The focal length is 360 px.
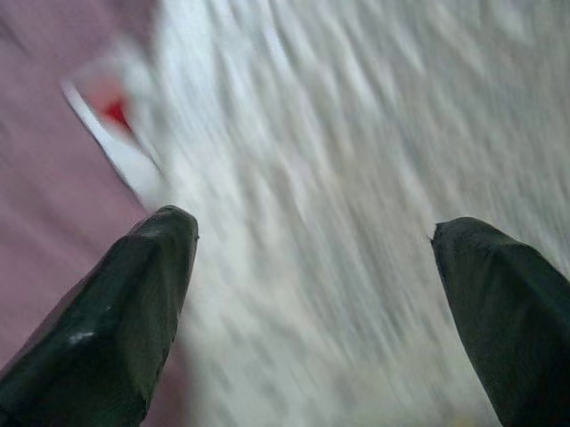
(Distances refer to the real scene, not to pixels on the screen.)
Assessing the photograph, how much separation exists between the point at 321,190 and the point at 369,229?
0.039 metres

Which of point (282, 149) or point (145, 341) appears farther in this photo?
point (282, 149)

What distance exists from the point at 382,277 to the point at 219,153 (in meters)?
0.129

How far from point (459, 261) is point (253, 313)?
0.108 m

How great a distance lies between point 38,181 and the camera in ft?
0.539

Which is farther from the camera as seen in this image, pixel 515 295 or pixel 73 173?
pixel 73 173

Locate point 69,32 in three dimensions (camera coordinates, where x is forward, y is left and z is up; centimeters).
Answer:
(23.6, 14.1, 11.7)

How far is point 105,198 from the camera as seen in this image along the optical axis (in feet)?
0.617

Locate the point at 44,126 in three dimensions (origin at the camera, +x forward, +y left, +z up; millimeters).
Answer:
(181, 121, 42)

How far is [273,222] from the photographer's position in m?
0.208

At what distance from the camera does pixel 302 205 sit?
0.220 m

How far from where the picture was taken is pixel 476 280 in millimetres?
81

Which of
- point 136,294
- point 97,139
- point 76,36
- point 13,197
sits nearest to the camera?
point 136,294

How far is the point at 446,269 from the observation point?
0.318 feet

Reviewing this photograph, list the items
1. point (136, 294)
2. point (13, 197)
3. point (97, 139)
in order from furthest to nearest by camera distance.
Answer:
point (97, 139), point (13, 197), point (136, 294)

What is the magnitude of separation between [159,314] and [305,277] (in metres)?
0.120

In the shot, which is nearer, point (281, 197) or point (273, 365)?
point (273, 365)

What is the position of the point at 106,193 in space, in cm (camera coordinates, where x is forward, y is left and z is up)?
(18.8, 9.4, 0.9)

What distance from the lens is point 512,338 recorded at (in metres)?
0.068

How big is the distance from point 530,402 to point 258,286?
0.428 feet

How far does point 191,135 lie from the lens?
0.809ft

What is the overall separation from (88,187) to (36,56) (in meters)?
0.104

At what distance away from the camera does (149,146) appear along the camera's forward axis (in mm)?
236
